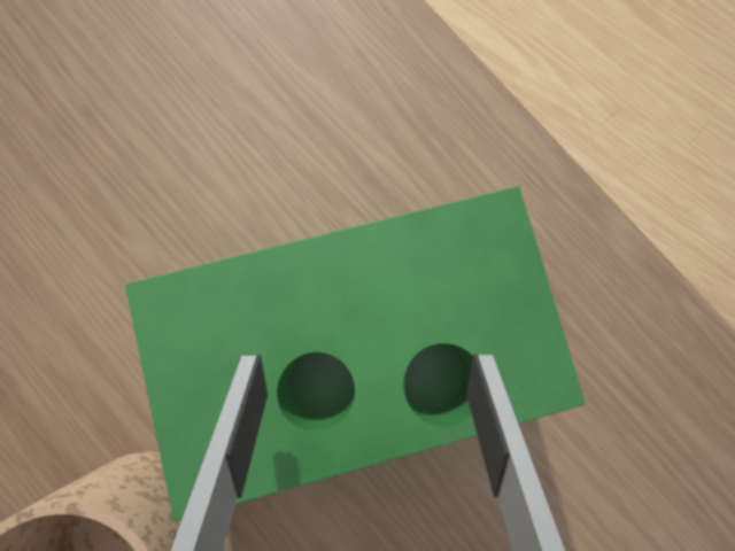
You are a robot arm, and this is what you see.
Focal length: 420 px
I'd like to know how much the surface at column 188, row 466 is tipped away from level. 0°
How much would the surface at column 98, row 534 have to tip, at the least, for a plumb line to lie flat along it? 90°
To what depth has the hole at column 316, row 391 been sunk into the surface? 2.9cm
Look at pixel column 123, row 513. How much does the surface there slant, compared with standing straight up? 0°
